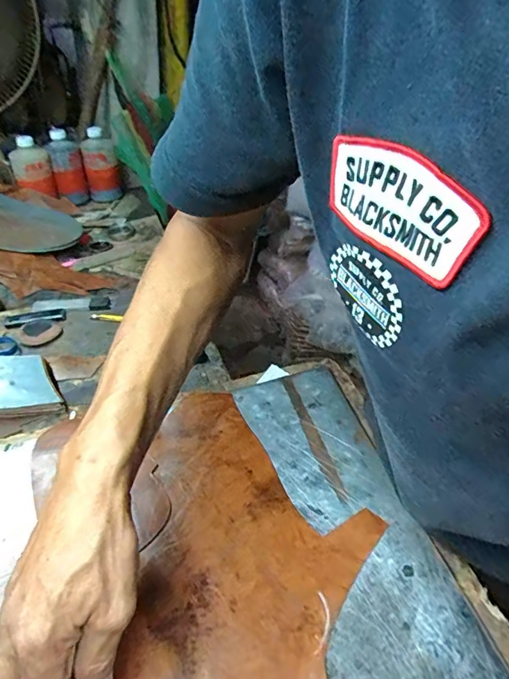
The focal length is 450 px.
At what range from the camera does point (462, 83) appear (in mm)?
164

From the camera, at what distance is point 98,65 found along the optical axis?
90.6cm

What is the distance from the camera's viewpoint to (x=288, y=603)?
332mm

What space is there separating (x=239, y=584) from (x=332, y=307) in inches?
56.65

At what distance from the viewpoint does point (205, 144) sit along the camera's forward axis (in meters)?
0.259

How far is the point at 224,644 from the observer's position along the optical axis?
1.028 ft

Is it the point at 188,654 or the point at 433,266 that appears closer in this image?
the point at 433,266

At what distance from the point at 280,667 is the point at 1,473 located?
0.287 m

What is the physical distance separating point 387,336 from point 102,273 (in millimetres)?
628

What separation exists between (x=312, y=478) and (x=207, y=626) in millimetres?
141

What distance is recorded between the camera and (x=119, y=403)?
0.286 meters

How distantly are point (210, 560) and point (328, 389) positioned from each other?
0.659ft

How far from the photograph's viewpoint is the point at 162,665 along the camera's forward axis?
304 mm

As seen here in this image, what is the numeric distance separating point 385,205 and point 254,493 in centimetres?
27.2

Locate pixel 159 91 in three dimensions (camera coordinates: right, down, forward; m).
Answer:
(-0.228, -0.592, 1.028)

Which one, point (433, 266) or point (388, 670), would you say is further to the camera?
point (388, 670)

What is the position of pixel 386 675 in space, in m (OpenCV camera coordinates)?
(0.082, 0.213, 0.306)

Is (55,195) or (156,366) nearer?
(156,366)

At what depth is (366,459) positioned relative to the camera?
41.4 centimetres

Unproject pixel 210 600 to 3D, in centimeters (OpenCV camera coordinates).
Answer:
(-3.3, 18.7, 33.2)

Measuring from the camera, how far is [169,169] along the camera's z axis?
11.11 inches

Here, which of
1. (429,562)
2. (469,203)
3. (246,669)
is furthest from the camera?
(429,562)

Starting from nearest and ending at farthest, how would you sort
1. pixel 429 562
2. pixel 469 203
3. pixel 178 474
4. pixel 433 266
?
1. pixel 469 203
2. pixel 433 266
3. pixel 429 562
4. pixel 178 474
